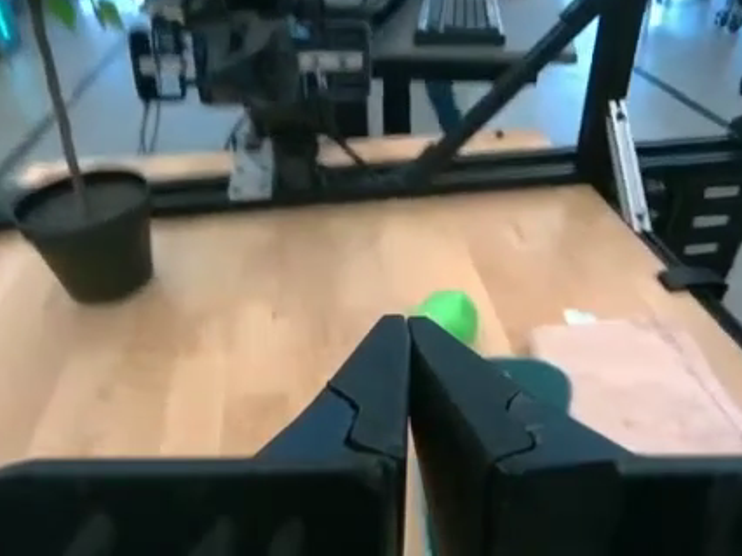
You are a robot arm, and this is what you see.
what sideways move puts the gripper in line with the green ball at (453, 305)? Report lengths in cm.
Just about 6.4 cm to the right.
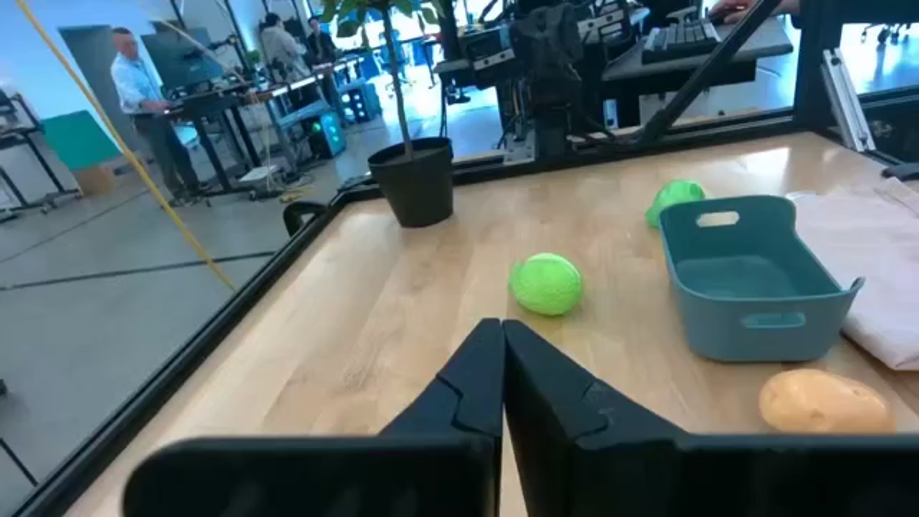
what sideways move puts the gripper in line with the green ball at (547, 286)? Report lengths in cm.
Just about 6.0 cm to the right.
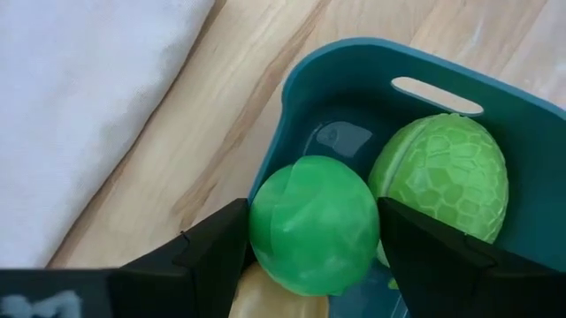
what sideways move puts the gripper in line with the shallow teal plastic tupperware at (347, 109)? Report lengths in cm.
Just about 1.9 cm to the right.
